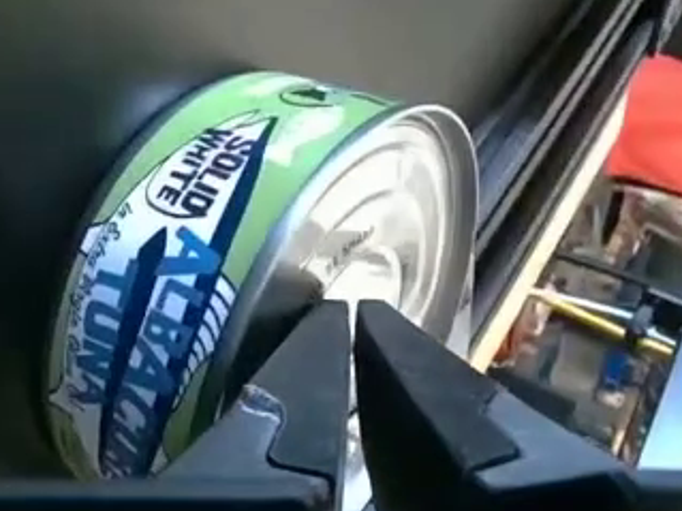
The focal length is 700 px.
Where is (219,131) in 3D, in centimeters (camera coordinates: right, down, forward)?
(-1.8, -1.8, 10.0)

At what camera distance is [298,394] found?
73 mm

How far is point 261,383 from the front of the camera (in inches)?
2.97

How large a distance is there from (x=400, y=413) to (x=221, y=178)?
3.9cm

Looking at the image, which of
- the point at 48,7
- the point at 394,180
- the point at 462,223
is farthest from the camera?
the point at 462,223

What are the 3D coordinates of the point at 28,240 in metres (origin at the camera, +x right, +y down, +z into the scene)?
(-0.043, -0.002, 0.093)

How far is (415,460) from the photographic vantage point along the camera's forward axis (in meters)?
0.075

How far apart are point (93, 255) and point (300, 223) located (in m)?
0.029

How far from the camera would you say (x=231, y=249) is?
0.295 feet

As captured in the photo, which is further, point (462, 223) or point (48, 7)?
point (462, 223)

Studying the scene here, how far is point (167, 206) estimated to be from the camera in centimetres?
9.4

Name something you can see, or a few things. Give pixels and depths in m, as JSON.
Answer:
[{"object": "green tuna tin", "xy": [257, 298], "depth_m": 0.089}]

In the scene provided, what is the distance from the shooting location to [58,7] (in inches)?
3.45

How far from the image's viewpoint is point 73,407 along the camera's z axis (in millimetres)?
98

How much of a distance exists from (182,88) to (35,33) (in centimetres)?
2.7

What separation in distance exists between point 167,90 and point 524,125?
0.182 meters

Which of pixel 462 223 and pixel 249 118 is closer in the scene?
pixel 249 118

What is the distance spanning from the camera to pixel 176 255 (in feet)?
0.299
